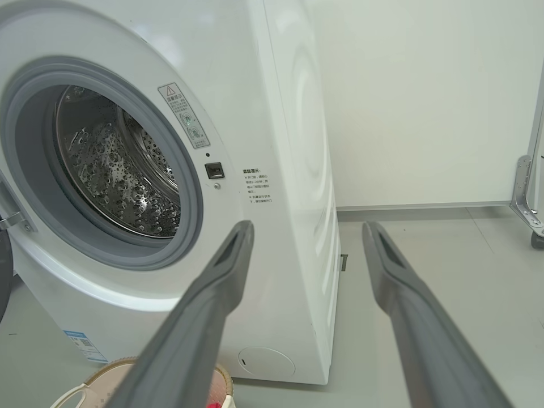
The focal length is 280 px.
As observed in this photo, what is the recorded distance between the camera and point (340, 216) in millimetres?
1051

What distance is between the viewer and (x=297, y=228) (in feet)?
1.155

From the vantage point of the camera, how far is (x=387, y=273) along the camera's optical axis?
76 mm

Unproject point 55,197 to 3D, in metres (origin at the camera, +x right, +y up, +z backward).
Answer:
(-0.356, 0.011, -0.477)

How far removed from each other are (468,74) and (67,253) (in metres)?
0.961

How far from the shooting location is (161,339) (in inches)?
2.51

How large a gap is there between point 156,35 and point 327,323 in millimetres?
515

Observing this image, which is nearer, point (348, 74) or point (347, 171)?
point (348, 74)

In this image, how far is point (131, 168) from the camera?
678mm

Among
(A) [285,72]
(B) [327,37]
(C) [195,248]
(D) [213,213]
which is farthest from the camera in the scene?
(B) [327,37]

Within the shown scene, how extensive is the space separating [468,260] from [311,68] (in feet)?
2.160

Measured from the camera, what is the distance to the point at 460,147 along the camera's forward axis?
755 millimetres

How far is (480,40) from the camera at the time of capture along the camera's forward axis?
0.614 m

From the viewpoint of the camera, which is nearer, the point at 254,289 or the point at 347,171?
the point at 254,289

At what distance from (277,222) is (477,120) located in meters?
0.711

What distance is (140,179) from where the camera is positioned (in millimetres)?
675

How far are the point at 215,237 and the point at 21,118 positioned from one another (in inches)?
12.17

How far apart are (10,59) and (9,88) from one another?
0.040 m

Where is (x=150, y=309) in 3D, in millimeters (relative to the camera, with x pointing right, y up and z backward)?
(-206, -180, -489)

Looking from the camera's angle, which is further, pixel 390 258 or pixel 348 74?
pixel 348 74

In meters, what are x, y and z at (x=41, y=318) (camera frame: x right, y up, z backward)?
(-0.686, -0.340, -0.856)

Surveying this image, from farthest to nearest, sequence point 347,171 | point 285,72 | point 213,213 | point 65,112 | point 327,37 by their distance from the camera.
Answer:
point 347,171, point 327,37, point 65,112, point 213,213, point 285,72

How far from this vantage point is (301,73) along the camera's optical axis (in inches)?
15.77
